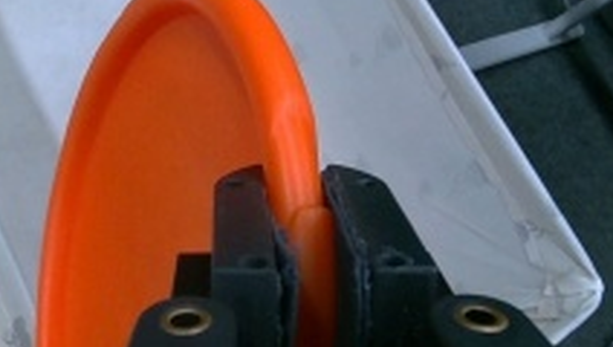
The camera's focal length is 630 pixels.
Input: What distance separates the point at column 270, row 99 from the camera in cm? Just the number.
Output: 11.5
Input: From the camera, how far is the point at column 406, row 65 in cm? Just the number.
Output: 41.9
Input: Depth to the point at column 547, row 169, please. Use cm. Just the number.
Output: 166.7
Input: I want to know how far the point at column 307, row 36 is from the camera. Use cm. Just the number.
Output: 48.3
